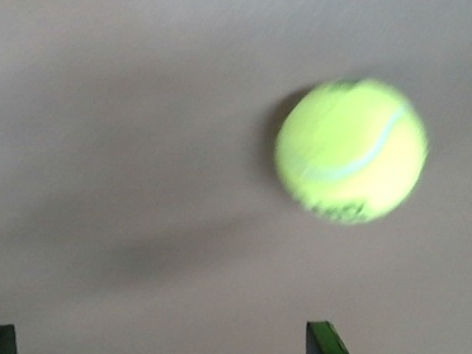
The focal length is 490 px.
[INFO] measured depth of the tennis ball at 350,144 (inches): 8.7
